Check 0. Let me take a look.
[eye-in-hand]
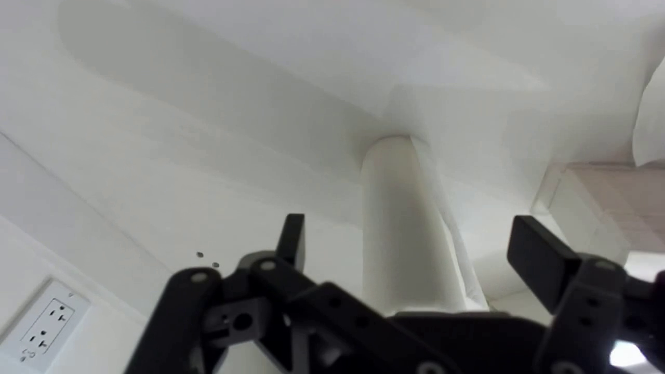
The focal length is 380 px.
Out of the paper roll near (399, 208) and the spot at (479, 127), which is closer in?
paper roll near (399, 208)

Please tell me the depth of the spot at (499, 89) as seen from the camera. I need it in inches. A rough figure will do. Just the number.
19

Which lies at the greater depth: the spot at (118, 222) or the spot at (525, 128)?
spot at (118, 222)

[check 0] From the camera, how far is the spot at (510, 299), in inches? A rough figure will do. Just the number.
27

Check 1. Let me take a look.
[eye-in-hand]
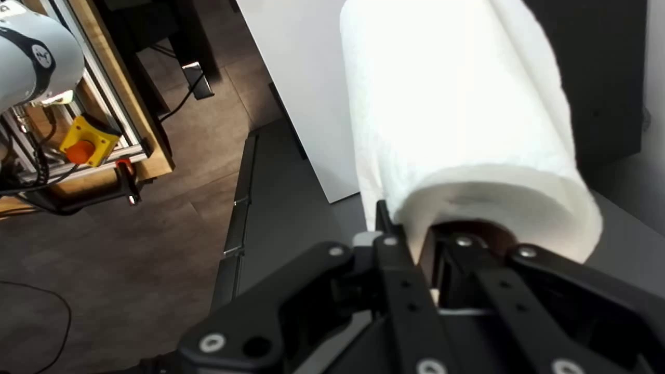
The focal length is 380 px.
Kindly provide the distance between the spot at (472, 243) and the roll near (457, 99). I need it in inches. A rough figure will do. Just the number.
2

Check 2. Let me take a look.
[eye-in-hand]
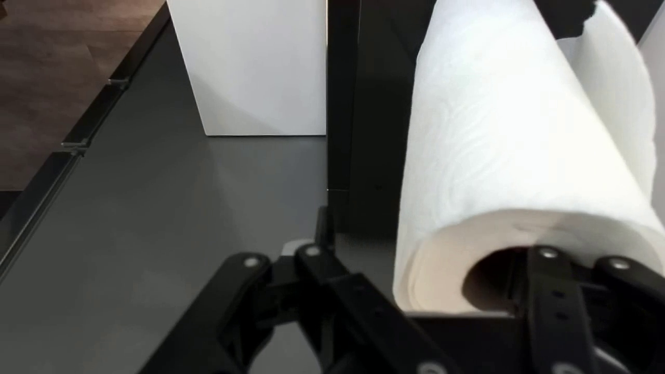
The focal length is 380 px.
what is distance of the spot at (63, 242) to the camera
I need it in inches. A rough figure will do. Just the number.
25

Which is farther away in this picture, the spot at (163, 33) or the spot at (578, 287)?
spot at (163, 33)

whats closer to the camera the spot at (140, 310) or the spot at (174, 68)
spot at (140, 310)

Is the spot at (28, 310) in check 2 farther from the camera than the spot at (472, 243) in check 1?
yes

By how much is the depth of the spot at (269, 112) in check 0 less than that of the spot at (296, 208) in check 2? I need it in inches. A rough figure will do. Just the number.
7

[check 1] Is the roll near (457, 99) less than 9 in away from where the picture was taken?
yes

